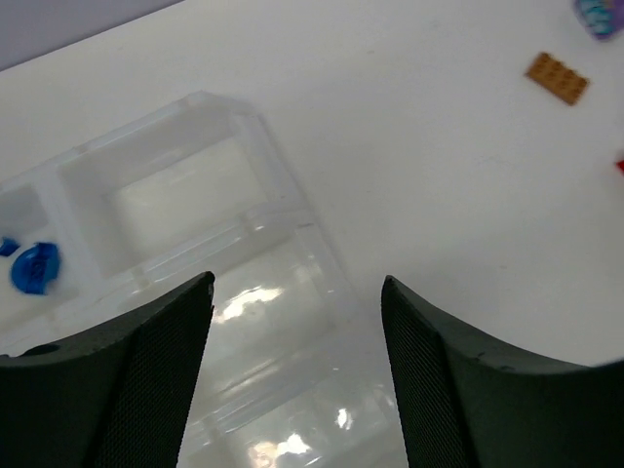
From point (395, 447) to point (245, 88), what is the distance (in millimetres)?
381

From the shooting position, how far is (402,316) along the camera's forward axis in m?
0.116

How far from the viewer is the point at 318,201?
0.384 meters

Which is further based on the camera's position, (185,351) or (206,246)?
(206,246)

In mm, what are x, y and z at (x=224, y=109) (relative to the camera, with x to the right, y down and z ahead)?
(-77, -114, 343)

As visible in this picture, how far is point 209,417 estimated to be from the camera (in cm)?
27.2

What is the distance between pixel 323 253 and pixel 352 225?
2.31 inches

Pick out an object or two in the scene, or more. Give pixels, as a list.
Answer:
- clear tray [244, 122]

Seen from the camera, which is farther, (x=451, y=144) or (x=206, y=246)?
(x=451, y=144)

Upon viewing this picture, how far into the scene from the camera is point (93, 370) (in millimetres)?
70

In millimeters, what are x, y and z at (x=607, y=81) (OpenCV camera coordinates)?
(334, -174, 424)

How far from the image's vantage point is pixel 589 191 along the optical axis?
1.310 ft

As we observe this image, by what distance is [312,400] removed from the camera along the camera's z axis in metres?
0.348

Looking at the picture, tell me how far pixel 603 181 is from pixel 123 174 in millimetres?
489

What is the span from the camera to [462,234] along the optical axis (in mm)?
384

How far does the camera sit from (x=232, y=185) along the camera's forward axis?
0.382 metres

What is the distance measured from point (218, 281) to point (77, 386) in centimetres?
30.2

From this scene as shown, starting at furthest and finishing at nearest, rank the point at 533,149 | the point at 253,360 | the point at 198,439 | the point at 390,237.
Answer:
the point at 533,149
the point at 390,237
the point at 253,360
the point at 198,439
